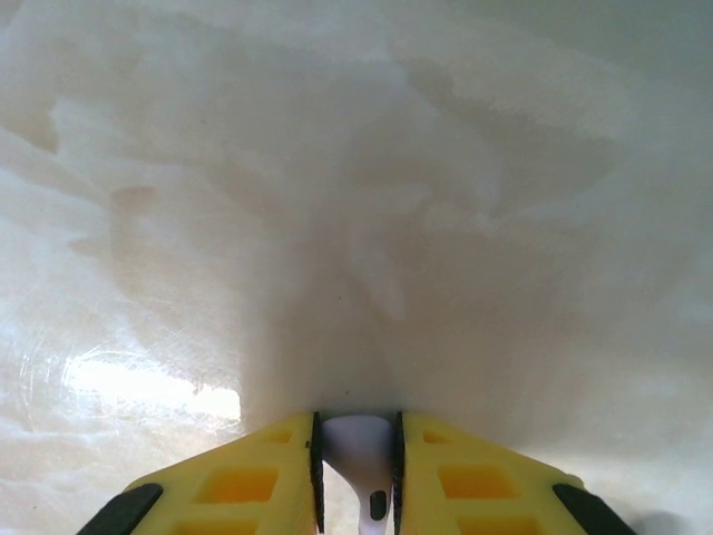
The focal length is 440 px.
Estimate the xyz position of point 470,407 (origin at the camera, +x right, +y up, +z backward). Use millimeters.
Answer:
(24, -28, -91)

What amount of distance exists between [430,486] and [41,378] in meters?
0.08

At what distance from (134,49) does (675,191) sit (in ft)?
0.32

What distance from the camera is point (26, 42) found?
7.2cm

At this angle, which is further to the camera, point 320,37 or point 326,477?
point 326,477

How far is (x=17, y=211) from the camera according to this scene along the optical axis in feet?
0.26

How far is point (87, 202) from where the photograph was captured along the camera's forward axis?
0.08 m

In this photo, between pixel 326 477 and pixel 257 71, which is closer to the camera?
pixel 257 71

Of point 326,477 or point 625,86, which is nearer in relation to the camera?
point 625,86

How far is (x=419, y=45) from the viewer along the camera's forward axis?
7.1cm

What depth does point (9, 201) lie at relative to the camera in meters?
0.08

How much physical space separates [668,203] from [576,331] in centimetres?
2.9

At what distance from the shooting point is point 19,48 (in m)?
0.07

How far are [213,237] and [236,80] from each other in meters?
0.03

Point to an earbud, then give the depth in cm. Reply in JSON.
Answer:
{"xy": [354, 447], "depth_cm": 8.6}

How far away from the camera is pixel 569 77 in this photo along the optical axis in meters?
0.07

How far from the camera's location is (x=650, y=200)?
7.8 centimetres

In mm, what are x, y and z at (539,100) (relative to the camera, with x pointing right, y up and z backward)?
(31, 29, -74)
